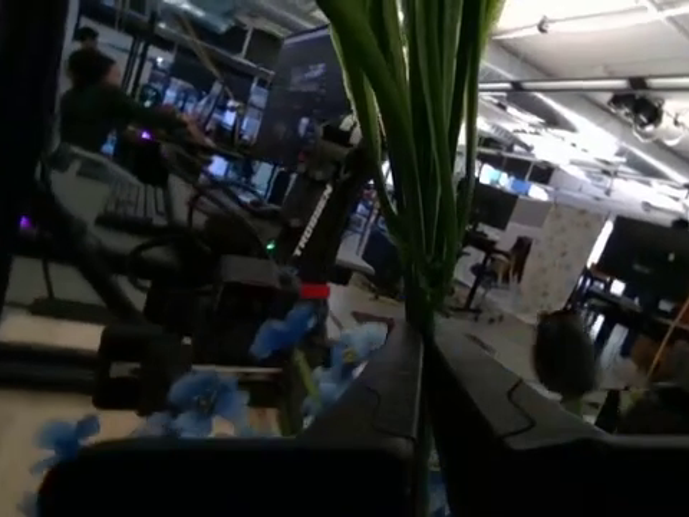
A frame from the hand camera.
Compute the depth of the spot at pixel x=296, y=104 in camera coordinates. Report lengths in metres. A rough figure will do.
1.2 m.
Compute the depth of the spot at pixel x=345, y=178 in camera coordinates. Report lengths in metres. A rough figure will do.
0.5 m.
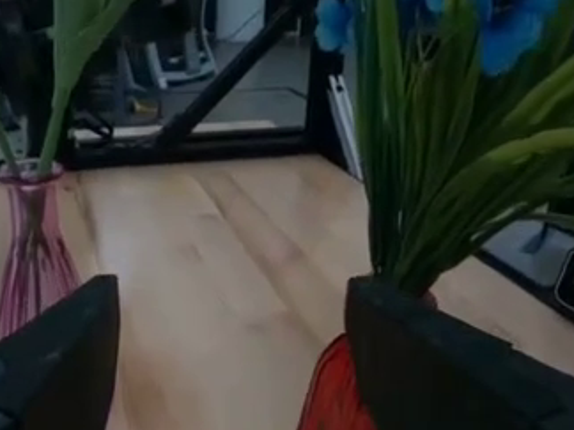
Compute the depth of the spot at pixel x=4, y=207 in camera coordinates. Report lengths in metres. A rough figure will do.
0.6 m.
Compute the depth of the spot at pixel x=195, y=153 in camera coordinates. Report lengths in metres. A rough figure will do.
0.7 m.
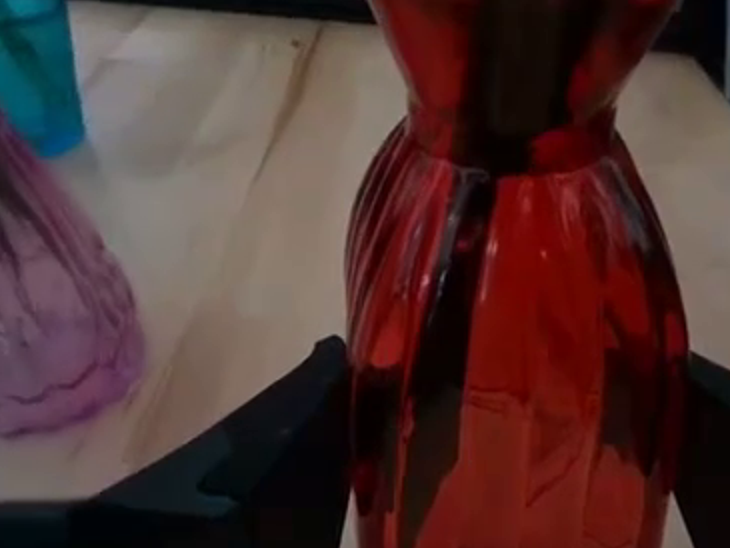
Compute the depth of the spot at pixel x=681, y=111 in camera coordinates. Report lengths in metres. A rough figure will do.
0.5 m.
